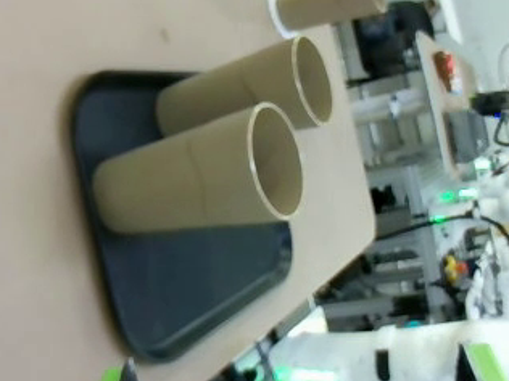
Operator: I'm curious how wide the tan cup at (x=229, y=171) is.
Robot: 2.8 in.
